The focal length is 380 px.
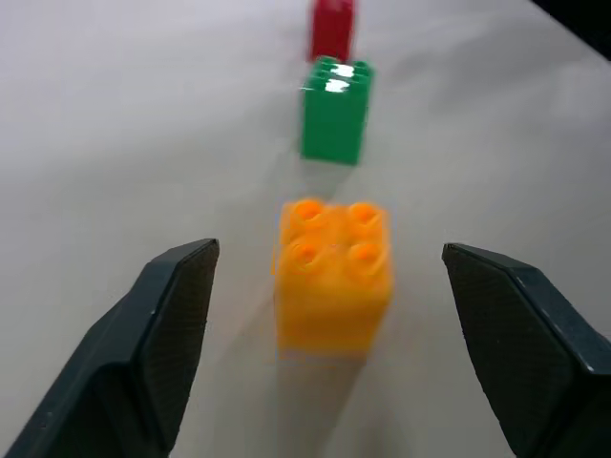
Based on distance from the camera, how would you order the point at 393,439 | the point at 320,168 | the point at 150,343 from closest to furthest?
the point at 150,343
the point at 393,439
the point at 320,168

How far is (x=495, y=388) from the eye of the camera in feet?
0.25

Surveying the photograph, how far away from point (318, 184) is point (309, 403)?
4.11 inches

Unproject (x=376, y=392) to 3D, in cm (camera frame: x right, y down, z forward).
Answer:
(2.2, 5.0, 11.5)

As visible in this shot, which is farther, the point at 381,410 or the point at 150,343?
the point at 381,410

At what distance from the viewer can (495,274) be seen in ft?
0.26

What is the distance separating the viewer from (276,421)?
0.359ft

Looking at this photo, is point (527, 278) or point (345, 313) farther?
point (345, 313)

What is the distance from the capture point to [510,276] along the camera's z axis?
7.4 cm

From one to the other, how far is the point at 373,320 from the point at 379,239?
0.02 m

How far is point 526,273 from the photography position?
7.4 cm

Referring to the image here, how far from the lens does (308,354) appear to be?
12.4 centimetres

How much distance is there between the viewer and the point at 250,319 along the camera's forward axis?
131mm

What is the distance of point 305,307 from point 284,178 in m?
0.10

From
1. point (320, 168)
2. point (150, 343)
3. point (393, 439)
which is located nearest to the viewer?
point (150, 343)

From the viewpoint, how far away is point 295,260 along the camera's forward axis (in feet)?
0.35

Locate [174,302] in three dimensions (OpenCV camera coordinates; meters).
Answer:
(-0.024, 0.013, 0.069)

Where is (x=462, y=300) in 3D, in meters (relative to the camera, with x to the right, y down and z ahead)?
(0.041, 0.018, 0.097)

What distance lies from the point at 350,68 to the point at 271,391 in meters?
0.15

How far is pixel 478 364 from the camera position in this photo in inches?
3.28

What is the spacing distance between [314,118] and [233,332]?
0.346 ft

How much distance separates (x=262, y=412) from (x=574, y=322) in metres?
0.09

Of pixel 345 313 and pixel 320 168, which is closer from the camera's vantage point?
pixel 345 313
